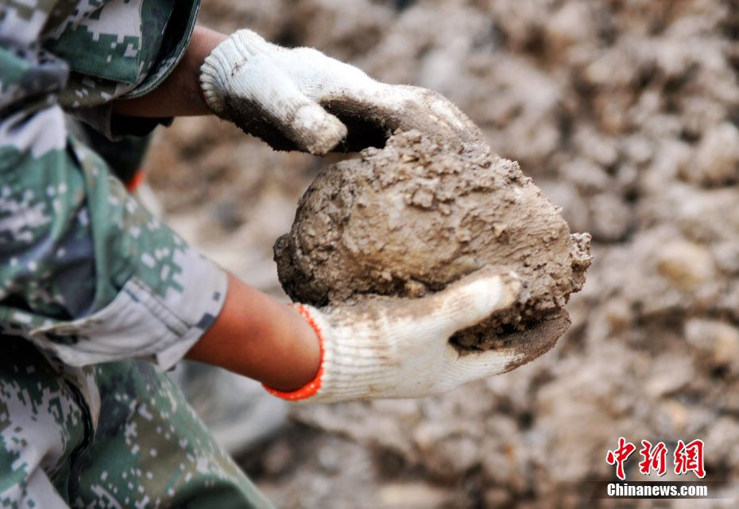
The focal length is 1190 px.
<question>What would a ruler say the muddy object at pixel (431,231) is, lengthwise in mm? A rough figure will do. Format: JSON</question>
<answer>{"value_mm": 196}</answer>
